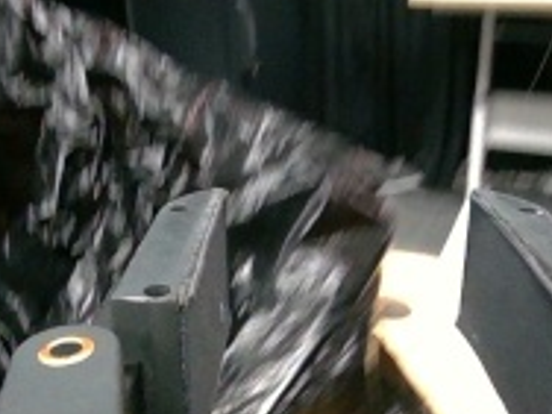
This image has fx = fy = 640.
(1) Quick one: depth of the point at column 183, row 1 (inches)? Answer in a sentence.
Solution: The z-distance from the camera to the point at column 183, row 1 is 68.7 inches.
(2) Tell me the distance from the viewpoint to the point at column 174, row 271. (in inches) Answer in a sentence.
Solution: The point at column 174, row 271 has a depth from the camera of 3.1 inches.
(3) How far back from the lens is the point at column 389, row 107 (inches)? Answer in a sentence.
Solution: The point at column 389, row 107 has a depth from the camera of 85.3 inches.
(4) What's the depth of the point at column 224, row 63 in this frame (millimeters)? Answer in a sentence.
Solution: In camera coordinates, the point at column 224, row 63 has a depth of 1855 millimeters.
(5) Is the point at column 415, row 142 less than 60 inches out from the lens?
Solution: No
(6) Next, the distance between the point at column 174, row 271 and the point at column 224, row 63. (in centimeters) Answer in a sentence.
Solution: The distance separating the point at column 174, row 271 and the point at column 224, row 63 is roughly 183.2 centimeters.
